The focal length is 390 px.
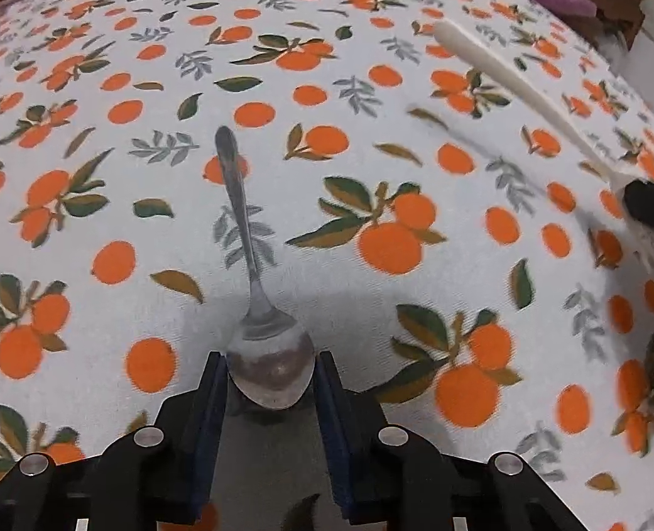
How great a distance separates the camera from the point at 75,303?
136mm

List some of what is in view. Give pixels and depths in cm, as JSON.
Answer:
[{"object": "metal spoon", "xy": [254, 305], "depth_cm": 14.2}, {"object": "tabletop", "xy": [398, 48], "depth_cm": 23.7}]

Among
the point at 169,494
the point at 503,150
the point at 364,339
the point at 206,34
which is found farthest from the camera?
the point at 206,34

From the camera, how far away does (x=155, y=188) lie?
16.5 cm

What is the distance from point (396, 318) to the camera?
146 mm

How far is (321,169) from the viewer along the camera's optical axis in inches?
6.98

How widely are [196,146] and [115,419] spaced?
5.24 inches

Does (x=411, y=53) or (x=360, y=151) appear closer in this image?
(x=360, y=151)

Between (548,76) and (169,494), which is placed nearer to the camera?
(169,494)

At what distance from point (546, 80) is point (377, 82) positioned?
15.2cm

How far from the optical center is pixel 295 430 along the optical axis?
124 millimetres

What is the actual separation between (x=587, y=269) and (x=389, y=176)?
114mm

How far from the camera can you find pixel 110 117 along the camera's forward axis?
18.7 centimetres

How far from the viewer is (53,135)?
0.591ft

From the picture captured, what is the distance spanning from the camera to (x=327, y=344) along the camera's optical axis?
0.14 m

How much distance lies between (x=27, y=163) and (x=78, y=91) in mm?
67

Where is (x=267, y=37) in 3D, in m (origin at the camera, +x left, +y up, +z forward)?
(0.036, 0.158, 0.232)

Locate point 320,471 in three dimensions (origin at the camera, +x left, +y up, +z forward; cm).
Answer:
(0.0, -6.9, 11.8)
